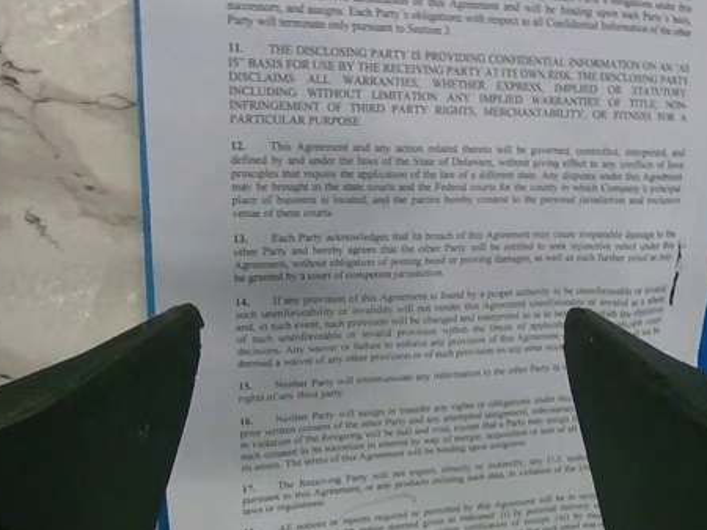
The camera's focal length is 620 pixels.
Does the spot at pixel (183, 128) lie beyond 12cm of the camera?
Answer:
yep
Guess how far the spot at pixel (106, 120) is from the lens. Measure in centimetres.
Answer:
20.2cm
What's the distance to the spot at pixel (475, 368) from the camera position (centimetres)?
Answer:
23.5cm
In this picture, how far from the camera is the spot at pixel (638, 194) (centimetres)?
Answer:
22.7cm
Estimate the camera's range to the spot at pixel (459, 180). Measure in centimetres.
Answer:
21.9cm
is the spot at pixel (99, 33) closer than 10cm to the camera
Answer:
nope
